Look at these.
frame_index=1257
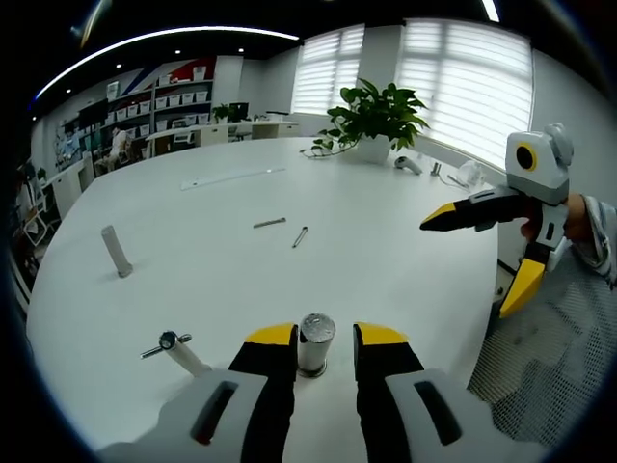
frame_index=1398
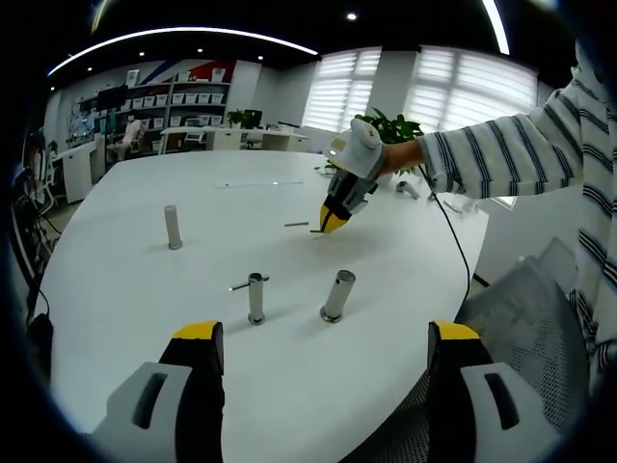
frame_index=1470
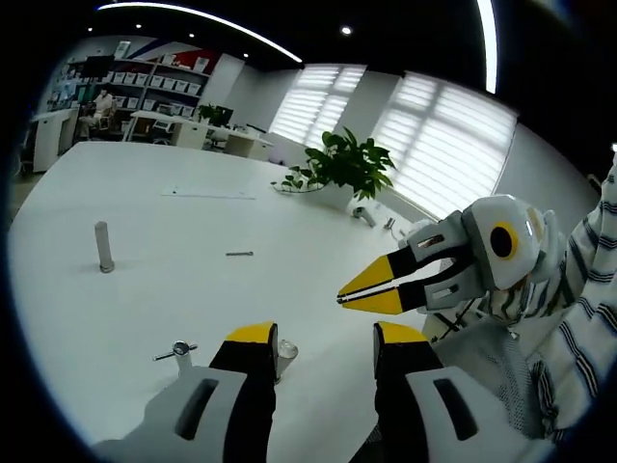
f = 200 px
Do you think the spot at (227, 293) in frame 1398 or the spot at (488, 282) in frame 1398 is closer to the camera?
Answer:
The spot at (227, 293) in frame 1398 is closest.
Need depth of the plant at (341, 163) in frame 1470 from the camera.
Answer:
I'd say 0.824 m.
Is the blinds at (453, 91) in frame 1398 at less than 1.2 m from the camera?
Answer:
no
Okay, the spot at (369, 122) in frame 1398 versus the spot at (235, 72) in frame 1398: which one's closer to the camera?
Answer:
The spot at (369, 122) in frame 1398 is nearer.
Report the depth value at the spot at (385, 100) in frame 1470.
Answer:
Close to 2.362 m.
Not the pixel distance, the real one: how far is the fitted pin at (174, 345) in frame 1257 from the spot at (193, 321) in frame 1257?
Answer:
~0.087 m
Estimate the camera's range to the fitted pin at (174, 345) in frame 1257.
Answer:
It's roughly 0.077 m from the lens.
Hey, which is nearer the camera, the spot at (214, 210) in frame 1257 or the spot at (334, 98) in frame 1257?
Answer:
the spot at (214, 210) in frame 1257
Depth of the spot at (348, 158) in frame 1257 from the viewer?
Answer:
Close to 0.799 m.
